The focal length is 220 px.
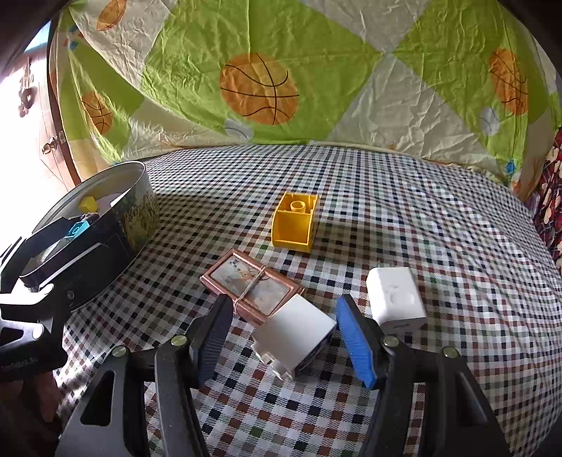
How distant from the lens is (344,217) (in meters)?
0.232

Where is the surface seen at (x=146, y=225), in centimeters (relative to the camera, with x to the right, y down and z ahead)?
(-16.4, -2.0, 22.1)

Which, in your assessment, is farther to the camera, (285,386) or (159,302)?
(159,302)

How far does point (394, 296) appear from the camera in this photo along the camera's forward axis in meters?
0.132

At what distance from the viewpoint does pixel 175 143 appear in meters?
0.463

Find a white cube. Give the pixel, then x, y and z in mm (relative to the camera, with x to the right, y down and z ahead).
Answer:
(395,299), at (77, 39, 130)

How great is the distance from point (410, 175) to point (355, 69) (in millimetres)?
213

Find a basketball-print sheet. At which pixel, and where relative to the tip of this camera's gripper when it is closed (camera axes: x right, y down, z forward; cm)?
[260, 88], offset (-4.4, -32.6, 20.2)

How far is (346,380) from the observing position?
0.368 ft

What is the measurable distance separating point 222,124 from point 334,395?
0.495 meters

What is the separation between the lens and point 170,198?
298mm

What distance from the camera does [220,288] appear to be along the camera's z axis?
0.154 m

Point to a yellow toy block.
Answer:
[295, 221]

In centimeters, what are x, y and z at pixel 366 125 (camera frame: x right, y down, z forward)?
(15.9, -22.4, 34.8)

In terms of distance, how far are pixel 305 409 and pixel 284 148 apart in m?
0.425

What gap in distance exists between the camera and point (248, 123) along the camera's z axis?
15.61 inches

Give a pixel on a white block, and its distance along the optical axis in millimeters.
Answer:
(293,336), 109 millimeters

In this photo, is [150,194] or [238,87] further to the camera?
[238,87]

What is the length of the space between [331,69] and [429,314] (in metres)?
0.391

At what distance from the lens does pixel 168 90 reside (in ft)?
1.132

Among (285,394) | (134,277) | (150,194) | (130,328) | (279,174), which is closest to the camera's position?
(285,394)
